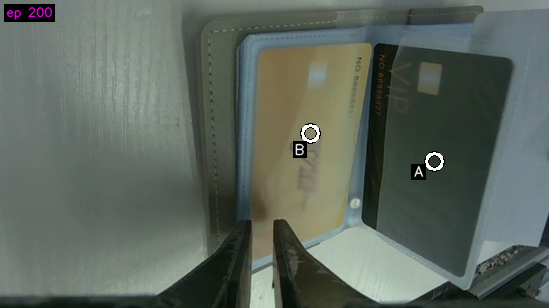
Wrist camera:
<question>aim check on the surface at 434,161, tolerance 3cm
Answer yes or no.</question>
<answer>no</answer>
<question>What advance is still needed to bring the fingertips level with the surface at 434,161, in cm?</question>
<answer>Close to 1.7cm.</answer>
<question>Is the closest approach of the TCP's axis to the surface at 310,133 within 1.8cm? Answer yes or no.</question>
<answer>no</answer>
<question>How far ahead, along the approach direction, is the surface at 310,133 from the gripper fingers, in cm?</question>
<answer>2.8cm along the approach axis.</answer>
